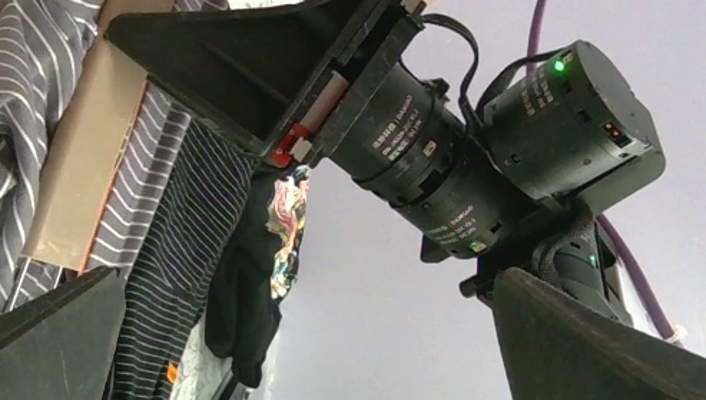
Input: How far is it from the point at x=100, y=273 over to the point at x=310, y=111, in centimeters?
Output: About 14.7 cm
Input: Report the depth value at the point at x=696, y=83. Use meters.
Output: About 0.783 m
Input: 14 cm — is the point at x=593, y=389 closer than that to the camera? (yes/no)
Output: Yes
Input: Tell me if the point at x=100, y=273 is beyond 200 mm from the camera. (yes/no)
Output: No
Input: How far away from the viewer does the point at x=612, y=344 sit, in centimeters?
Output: About 9.7 cm
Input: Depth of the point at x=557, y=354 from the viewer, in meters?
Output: About 0.112 m
